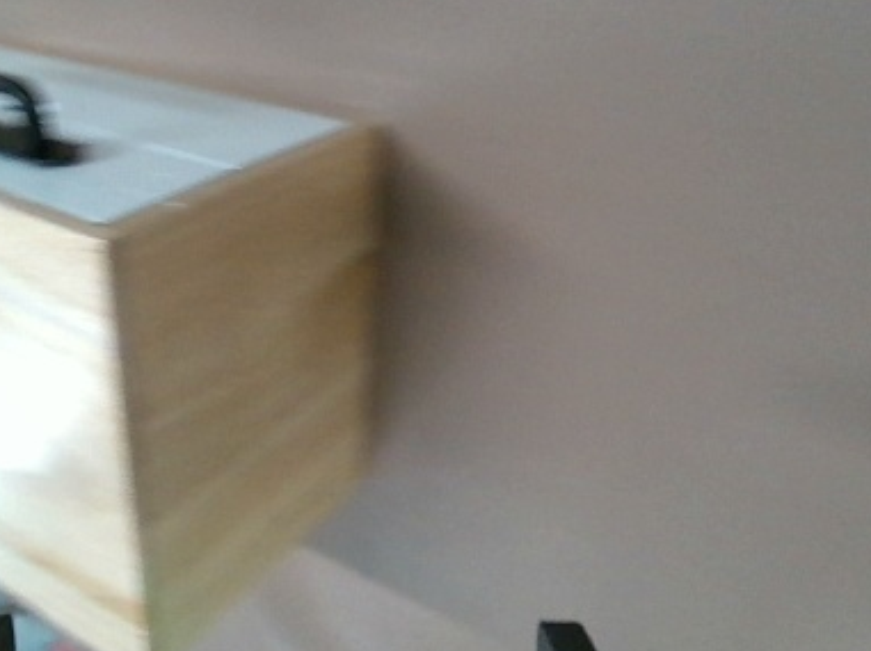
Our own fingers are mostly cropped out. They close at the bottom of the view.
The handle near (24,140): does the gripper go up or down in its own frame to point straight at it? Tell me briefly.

The gripper should go up.

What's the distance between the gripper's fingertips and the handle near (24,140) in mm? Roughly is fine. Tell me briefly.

The handle near (24,140) is 314 mm away.

